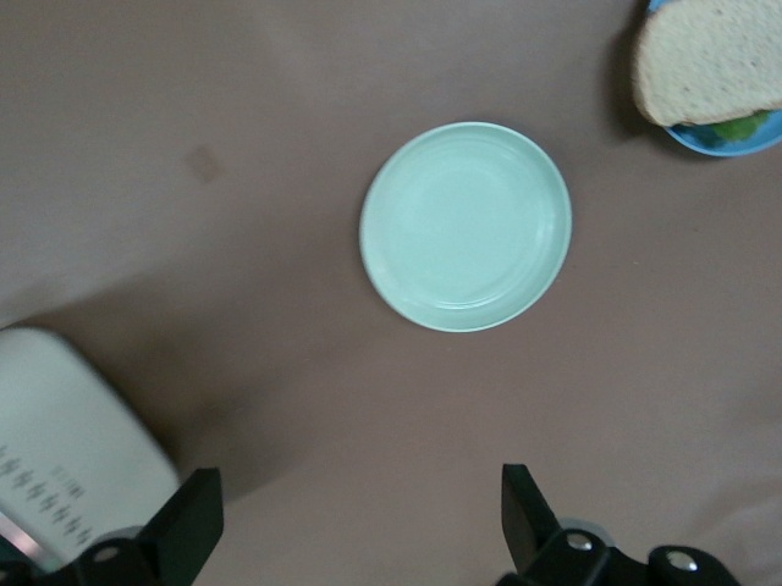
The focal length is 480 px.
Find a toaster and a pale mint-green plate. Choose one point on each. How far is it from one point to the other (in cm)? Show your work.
Toaster: at (61, 427), depth ≈ 39.8 cm
Pale mint-green plate: at (464, 226), depth ≈ 46.0 cm
Gap across the image ≈ 39.4 cm
Depth gap = 46.0 − 39.8 = 6.2 cm
Straight-line distance = √(gap across the image² + depth gap²) = √(39.4² + 6.2²) = 39.9 cm
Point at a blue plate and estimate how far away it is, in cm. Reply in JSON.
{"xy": [734, 141], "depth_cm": 44.1}
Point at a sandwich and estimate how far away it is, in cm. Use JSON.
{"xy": [715, 55], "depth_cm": 40.1}
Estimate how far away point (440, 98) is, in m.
0.425
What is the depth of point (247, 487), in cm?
54.7
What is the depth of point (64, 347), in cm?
44.9
